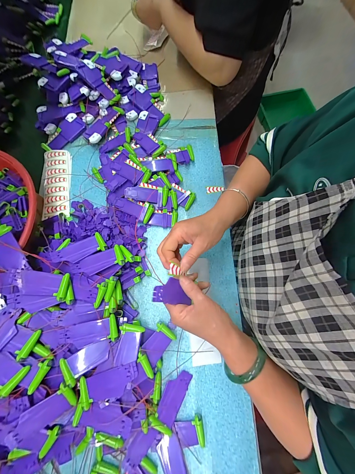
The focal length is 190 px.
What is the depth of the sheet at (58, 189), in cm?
44.8
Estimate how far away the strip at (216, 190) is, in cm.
45.1
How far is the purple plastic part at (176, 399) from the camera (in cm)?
32.7
